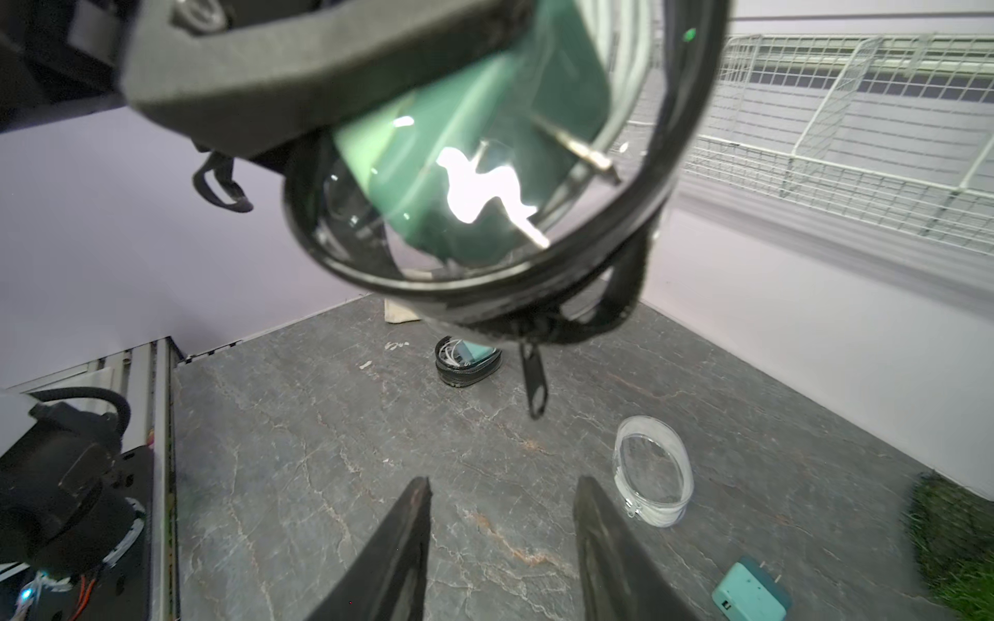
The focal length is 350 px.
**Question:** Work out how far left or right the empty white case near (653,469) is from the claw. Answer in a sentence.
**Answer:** In the left-right direction, the empty white case near (653,469) is displaced from the claw by 0.180 metres right.

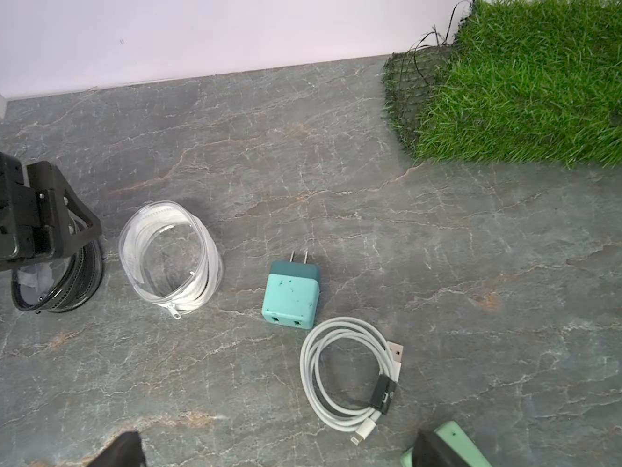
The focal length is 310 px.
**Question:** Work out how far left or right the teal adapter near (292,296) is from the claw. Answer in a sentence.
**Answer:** In the left-right direction, the teal adapter near (292,296) is displaced from the claw by 0.012 metres right.

